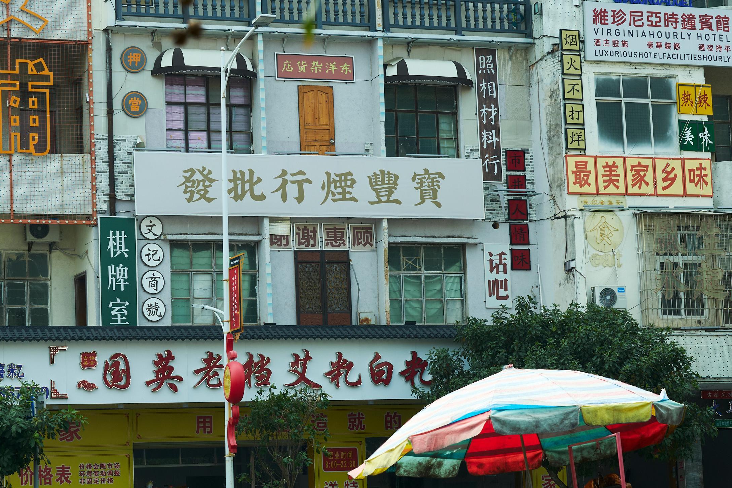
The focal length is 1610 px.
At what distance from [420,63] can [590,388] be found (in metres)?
21.0

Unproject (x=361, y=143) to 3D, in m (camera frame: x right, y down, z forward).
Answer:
(-0.10, -2.03, 32.64)

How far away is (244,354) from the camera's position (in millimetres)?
29926

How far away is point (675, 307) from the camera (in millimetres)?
32964

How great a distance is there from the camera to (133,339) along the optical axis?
2939 cm

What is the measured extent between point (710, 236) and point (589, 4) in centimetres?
536

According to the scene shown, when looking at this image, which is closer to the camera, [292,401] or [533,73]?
[292,401]

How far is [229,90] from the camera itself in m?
31.9

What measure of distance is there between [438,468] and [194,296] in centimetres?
1748

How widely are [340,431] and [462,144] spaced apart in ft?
21.2

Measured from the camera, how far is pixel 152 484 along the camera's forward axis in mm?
30964

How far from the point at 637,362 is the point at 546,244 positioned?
16.5 ft

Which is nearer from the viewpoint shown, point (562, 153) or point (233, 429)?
point (233, 429)

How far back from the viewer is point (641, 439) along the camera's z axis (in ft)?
46.9

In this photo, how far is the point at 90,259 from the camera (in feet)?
101

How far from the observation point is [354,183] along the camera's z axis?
32084 millimetres

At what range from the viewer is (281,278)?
31.9 metres

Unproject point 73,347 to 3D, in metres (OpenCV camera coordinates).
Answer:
(-5.32, 1.89, 29.09)

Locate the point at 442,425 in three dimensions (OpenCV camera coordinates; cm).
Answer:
(60, 144, 1280)

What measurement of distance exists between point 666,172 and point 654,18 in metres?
3.19
